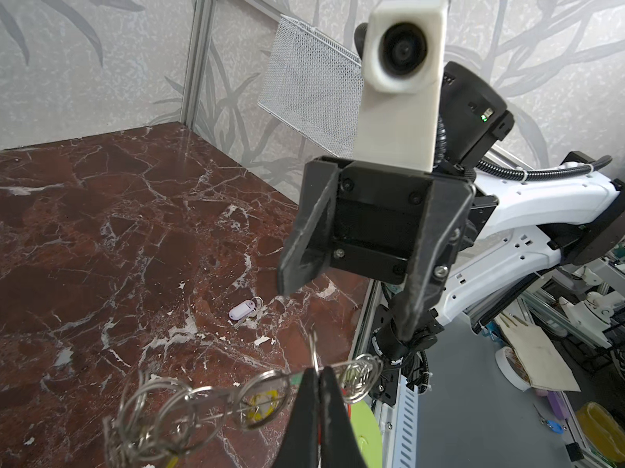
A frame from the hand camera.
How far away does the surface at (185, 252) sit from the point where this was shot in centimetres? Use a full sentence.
The surface at (185, 252) is at a depth of 49.4 centimetres.
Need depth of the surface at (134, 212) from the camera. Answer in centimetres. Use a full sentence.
The distance from the camera to the surface at (134, 212) is 50.5 centimetres.
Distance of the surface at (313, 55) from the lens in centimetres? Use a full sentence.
The surface at (313, 55) is at a depth of 60.4 centimetres.
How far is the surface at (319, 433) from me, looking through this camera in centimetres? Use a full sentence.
From the viewpoint of this photo, the surface at (319, 433) is 6.7 centimetres away.
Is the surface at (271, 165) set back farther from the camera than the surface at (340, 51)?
yep
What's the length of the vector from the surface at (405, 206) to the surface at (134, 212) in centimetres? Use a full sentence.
The real-world distance between the surface at (405, 206) and the surface at (134, 212) is approximately 52.6 centimetres.
